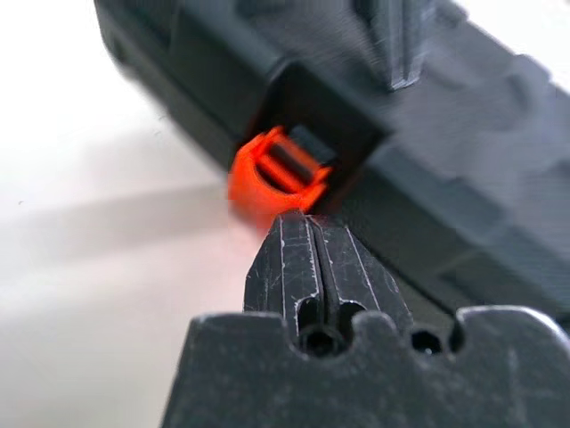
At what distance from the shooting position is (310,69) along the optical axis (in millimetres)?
103

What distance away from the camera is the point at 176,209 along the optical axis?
13.0 cm

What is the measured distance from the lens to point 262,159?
121 mm

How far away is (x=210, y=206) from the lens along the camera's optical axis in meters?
0.14

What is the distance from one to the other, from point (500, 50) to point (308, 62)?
11.3 cm

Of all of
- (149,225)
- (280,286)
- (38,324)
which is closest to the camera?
(280,286)

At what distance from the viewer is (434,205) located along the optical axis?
9.5 cm

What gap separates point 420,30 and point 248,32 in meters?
0.05

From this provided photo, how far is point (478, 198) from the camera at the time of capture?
0.333 feet

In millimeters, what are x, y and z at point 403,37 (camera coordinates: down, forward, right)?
(-53, 105, 36)

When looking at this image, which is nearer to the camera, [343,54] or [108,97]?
[343,54]

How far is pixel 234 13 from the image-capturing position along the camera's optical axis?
0.370 ft

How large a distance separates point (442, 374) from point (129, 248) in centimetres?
10.1

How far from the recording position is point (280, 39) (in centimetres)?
10.6

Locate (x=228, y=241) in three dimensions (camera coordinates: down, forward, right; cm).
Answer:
(1.1, 13.0, -2.0)

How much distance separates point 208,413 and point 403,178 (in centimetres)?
7.7

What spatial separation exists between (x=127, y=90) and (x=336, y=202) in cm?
10.3

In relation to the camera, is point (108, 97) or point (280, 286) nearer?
point (280, 286)

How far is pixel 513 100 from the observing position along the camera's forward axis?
145 mm

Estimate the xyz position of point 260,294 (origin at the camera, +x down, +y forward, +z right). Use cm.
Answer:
(1.5, 6.6, -0.4)

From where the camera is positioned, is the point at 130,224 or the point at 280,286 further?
the point at 130,224

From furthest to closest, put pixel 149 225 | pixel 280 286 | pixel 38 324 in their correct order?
pixel 149 225, pixel 38 324, pixel 280 286

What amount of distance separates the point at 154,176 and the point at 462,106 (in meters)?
0.12
